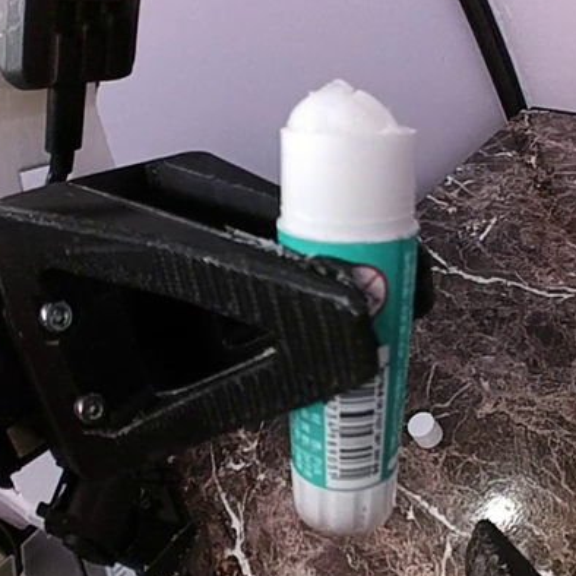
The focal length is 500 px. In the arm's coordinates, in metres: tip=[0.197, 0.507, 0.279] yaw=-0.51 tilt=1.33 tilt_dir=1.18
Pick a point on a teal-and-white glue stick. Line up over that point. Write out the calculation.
Teal-and-white glue stick: pixel (348, 155)
Going straight down, the gripper lands at: (339, 546)
Gap right in the image ≈ 0.032 m
Gap up in the image ≈ 0.031 m
Image right, in the arm's axes = (cos(yaw), sin(yaw)) = (cos(-0.51), sin(-0.51)) = (0.873, -0.488)
Image up, in the arm's axes = (-sin(yaw), cos(yaw)) = (0.488, 0.873)
Move = gap right × image right + gap up × image up = 0.032 × (0.873, -0.488) + 0.031 × (0.488, 0.873) = (0.043, 0.011) m
New position = tip + move = (0.197, 0.507) + (0.043, 0.011) = (0.240, 0.518) m
Distance to move = √(0.043² + 0.011²) = 0.044 m
Lined up already (within 0.02 m)? 0.044 ≥ 0.02, so no
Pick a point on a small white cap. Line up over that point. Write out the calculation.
Small white cap: pixel (424, 429)
Going straight down, the gripper lands at: (339, 546)
Gap right in the image ≈ -0.044 m (as if seen from straight overhead; perspective puts the point's pixel right of the landing spot)
Gap up in the image ≈ 0.189 m
Image right, in the arm's axes = (cos(yaw), sin(yaw)) = (cos(-0.51), sin(-0.51)) = (0.873, -0.488)
Image up, in the arm's axes = (-sin(yaw), cos(yaw)) = (0.488, 0.873)
Move = gap right × image right + gap up × image up = -0.044 × (0.873, -0.488) + 0.189 × (0.488, 0.873) = (0.054, 0.186) m
New position = tip + move = (0.197, 0.507) + (0.054, 0.186) = (0.251, 0.693) m
Distance to move = √(0.054² + 0.186²) = 0.194 m
Lined up already (within 0.02 m)? 0.194 ≥ 0.02, so no
